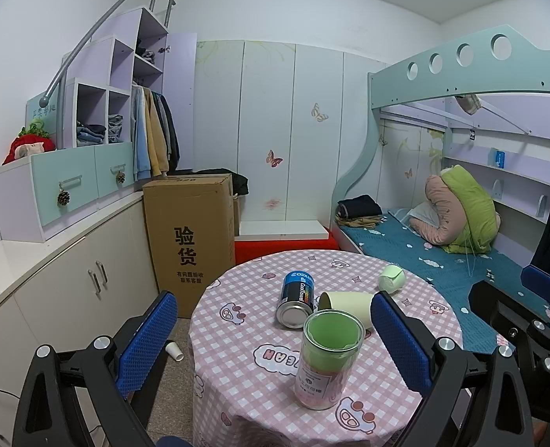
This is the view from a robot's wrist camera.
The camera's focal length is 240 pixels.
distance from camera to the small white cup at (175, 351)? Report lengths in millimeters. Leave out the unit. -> 1090
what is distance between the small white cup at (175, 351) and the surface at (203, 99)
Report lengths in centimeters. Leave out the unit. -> 171.1
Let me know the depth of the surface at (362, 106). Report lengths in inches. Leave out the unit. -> 68.2
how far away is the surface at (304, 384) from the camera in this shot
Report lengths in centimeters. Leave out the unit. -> 24.4
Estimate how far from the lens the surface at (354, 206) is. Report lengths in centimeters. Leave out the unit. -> 175.8
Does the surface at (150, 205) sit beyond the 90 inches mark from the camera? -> No
